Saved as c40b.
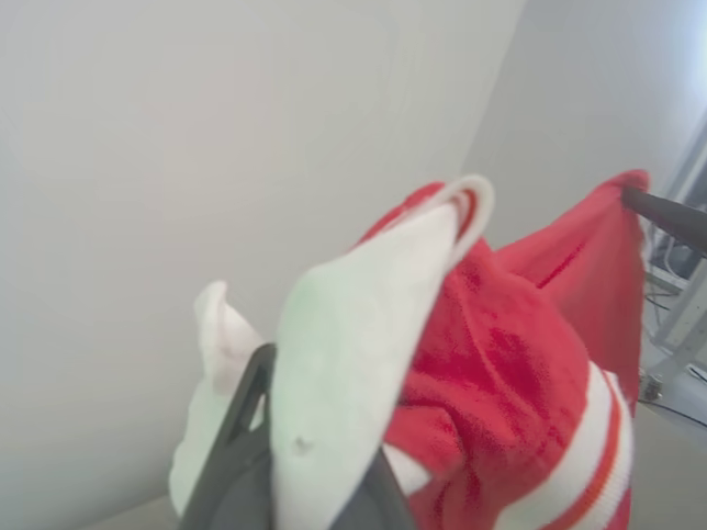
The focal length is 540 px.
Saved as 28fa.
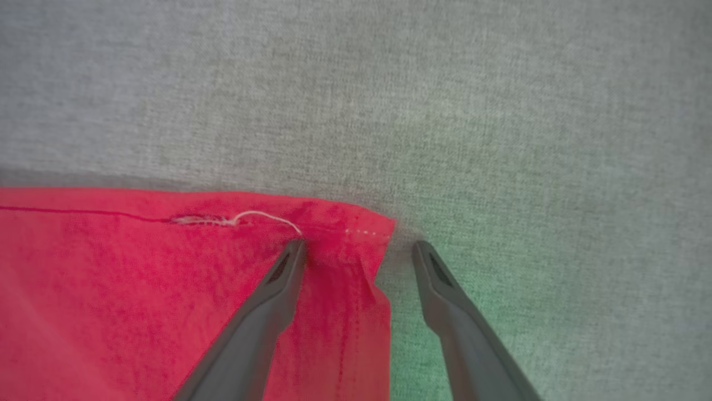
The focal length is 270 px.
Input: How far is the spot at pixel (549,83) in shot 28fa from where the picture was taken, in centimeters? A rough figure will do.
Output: approximately 11 centimetres
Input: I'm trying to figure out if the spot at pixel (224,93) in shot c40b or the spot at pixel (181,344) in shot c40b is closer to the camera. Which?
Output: the spot at pixel (224,93) in shot c40b
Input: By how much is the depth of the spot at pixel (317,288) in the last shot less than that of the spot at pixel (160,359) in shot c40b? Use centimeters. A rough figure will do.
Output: 36 centimetres
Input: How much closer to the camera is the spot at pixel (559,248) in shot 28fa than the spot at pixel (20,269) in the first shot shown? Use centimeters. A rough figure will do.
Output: 24 centimetres
